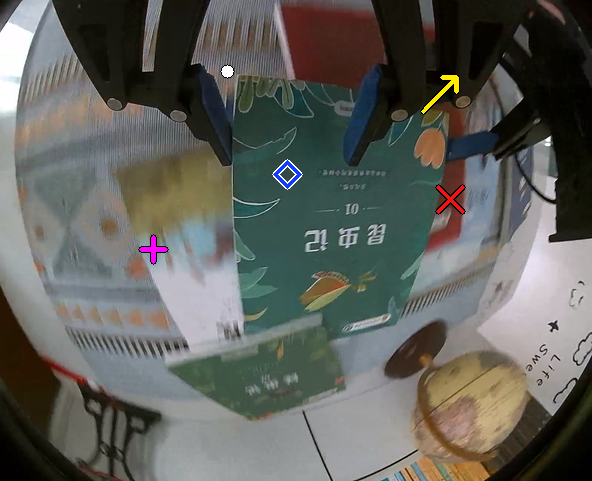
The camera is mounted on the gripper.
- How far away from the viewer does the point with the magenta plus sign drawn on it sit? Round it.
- 6 in
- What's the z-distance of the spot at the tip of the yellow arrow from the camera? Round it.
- 2 in
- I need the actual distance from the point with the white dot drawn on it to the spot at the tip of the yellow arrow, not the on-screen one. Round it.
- 6 in
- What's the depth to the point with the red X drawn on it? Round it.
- 8 in
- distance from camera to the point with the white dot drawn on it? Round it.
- 5 in
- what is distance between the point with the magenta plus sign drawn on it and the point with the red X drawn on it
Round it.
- 11 in
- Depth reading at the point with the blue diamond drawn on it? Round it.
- 5 in
